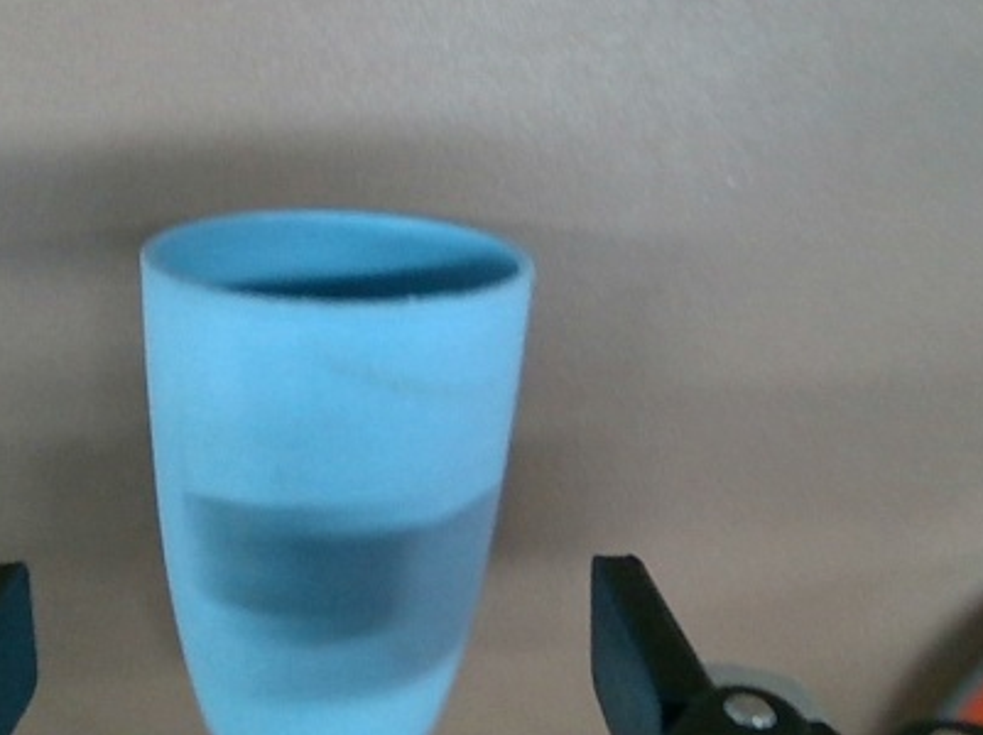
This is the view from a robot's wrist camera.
(1) How far is the cup at (329, 483) from me, looking through this camera?
(A) 0.25 metres (B) 0.17 metres
Solution: B
(2) Is the pointing axis of your fingers within 0.03 metres of the cup at (329, 483)?
(A) No (B) Yes
Solution: B
